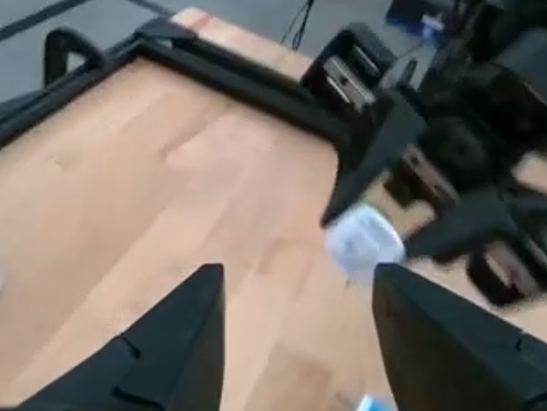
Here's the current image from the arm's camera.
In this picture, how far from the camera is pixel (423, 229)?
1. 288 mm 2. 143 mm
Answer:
1
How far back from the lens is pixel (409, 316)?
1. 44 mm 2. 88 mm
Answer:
2
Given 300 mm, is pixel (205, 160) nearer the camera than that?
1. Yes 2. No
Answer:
2
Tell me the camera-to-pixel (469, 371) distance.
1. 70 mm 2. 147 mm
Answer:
1
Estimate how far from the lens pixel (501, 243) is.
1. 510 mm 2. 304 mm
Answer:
2
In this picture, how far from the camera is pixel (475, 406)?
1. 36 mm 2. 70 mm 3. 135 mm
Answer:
2
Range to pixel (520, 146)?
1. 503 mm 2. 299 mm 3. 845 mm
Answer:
2
